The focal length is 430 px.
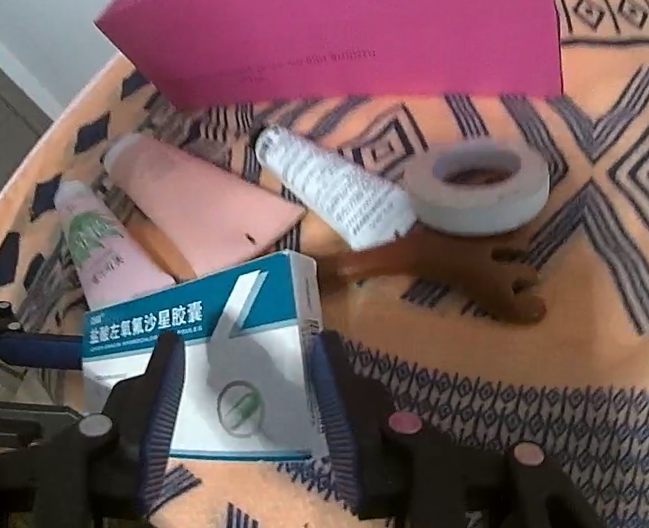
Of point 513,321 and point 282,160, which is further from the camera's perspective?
point 282,160

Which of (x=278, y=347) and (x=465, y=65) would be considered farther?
(x=465, y=65)

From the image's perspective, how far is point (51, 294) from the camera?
0.260 meters

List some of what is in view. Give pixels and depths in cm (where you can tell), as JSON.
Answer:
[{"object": "tape roll", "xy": [475, 192], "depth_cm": 14.2}, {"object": "box", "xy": [193, 329]}]

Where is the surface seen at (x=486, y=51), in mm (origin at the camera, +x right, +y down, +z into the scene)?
(80, -96, 173)

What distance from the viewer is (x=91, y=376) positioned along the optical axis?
0.163 meters

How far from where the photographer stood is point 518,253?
0.145m

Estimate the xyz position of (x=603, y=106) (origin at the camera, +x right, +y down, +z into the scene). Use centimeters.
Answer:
(13.7, -7.0, 16.3)

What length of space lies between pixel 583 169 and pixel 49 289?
1.093 ft

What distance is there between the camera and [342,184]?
18.8 centimetres

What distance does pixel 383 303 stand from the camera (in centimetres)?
16.6

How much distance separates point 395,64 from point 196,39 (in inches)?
4.86

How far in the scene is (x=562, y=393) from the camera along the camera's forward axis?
119 millimetres

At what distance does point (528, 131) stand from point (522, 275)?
3.02 inches

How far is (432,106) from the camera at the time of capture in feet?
0.683

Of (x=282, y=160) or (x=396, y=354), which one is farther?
(x=282, y=160)

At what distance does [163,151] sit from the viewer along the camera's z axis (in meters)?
0.248
